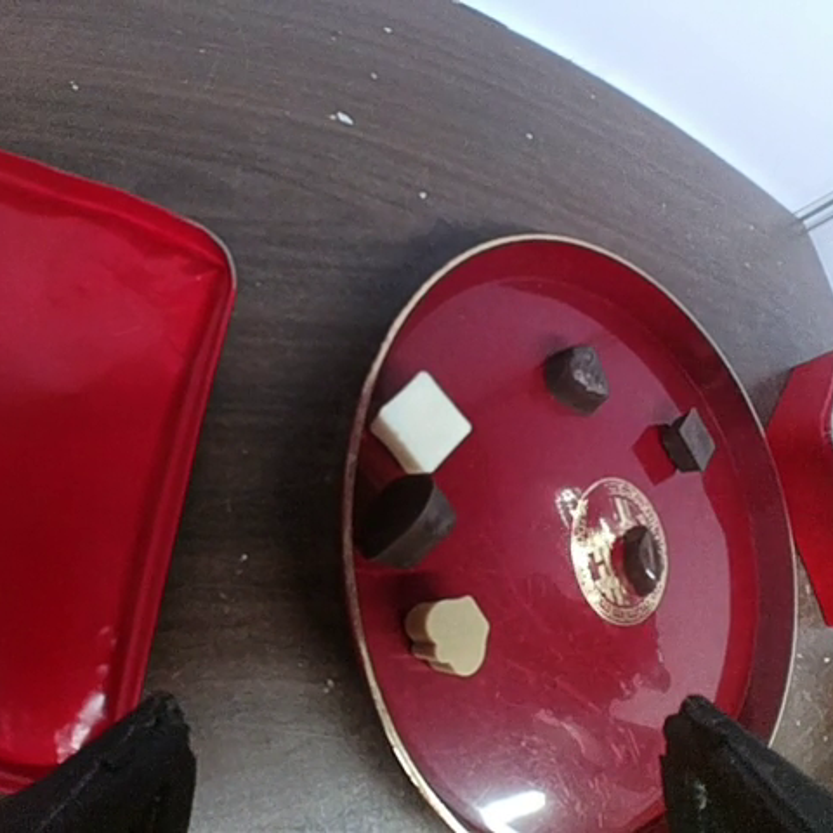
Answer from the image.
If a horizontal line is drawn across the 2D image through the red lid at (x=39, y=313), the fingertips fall below it.
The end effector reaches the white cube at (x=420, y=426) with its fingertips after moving 3 millimeters left, 8 millimeters up and 119 millimeters forward.
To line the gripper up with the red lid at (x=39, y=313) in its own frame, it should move 123 millimeters left and 58 millimeters up.
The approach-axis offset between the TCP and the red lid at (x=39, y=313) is 93 millimeters.
